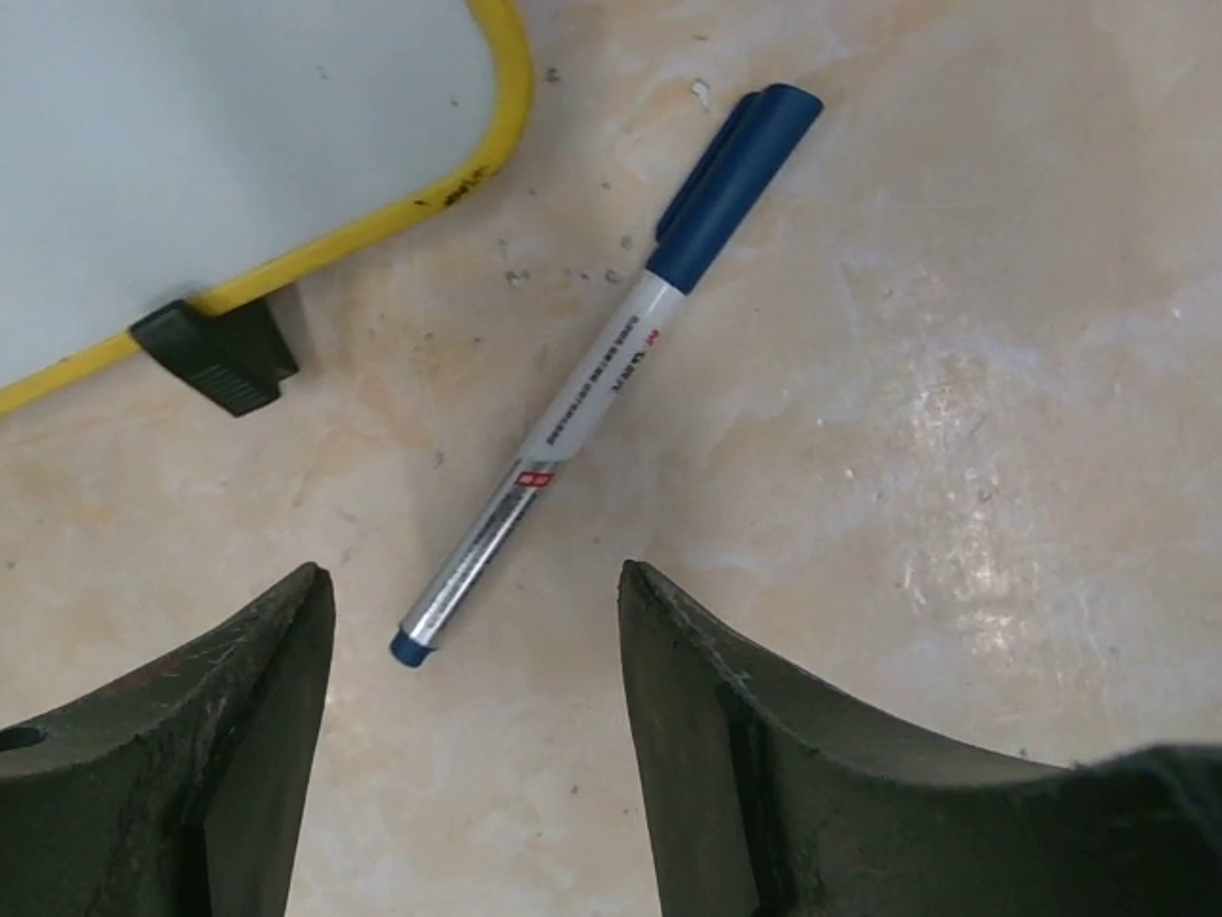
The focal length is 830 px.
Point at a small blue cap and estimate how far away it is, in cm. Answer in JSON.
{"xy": [411, 654], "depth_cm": 18.9}
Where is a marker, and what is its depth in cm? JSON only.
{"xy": [770, 119], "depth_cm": 15.2}
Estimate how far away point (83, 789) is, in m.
0.06
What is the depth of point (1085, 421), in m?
0.15
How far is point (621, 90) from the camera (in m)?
0.17
